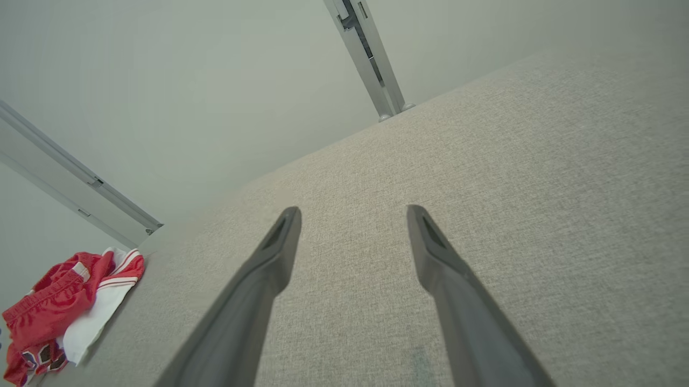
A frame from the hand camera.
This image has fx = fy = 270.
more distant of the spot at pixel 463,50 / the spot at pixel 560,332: the spot at pixel 463,50
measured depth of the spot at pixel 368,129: 44.5 cm
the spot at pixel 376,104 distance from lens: 72.5 cm
